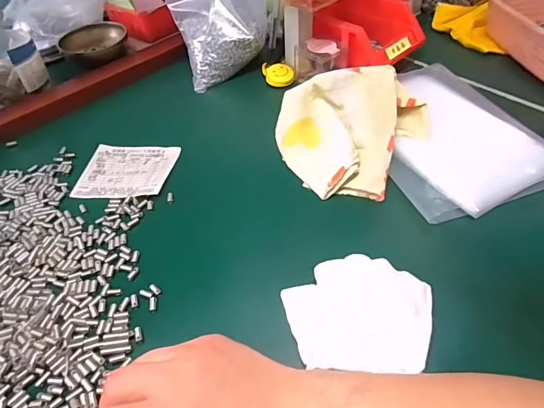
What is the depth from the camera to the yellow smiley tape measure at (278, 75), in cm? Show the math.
Edges: (262, 74), (294, 74)
Actual size parallel to the image plane ≈ 4.9 cm
Size in the image = 294 − 262 = 32 px
Focal length ≈ 400 px
Distance from the camera = focal length × actual size / size in the image = 400 × 4.9 / 32 = 61.3 cm
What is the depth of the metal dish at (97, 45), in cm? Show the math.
Edges: (61, 53), (127, 32)
Actual size parallel to the image plane ≈ 11.5 cm
Size in the image = √((127 − 61)² + (53 − 32)²) = 69 px
Distance from the camera = focal length × actual size / size in the image = 400 × 11.5 / 69 = 66.7 cm
